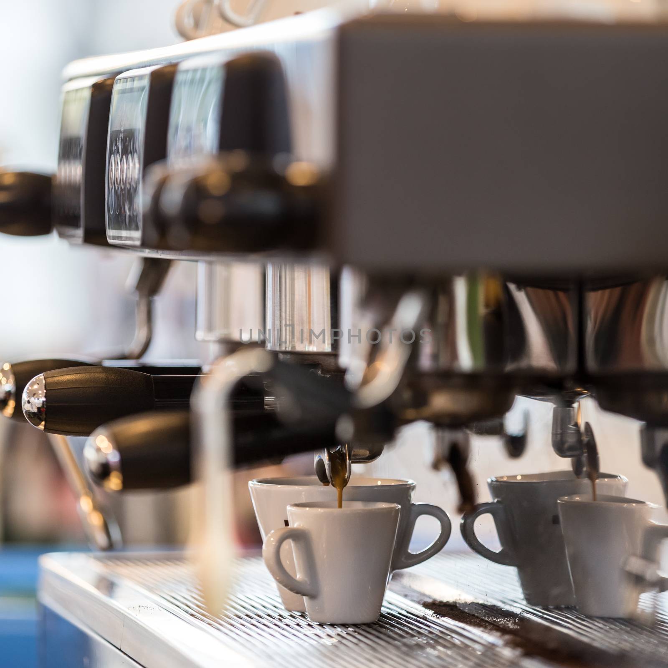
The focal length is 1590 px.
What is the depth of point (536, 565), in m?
1.006
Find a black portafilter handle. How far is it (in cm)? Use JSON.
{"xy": [172, 446], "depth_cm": 71.1}
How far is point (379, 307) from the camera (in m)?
0.735
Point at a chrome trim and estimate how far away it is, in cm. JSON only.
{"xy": [103, 461], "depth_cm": 71.2}
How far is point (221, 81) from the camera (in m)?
0.740
